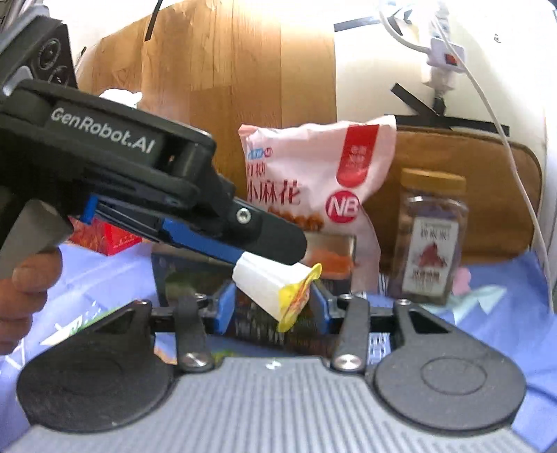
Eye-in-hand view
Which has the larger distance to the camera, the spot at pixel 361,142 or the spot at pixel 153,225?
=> spot at pixel 361,142
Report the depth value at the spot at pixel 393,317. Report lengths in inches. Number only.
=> 3
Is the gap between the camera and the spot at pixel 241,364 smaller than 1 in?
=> No
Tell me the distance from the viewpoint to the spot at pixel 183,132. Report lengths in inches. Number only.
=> 3
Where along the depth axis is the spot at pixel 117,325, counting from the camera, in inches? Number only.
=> 3
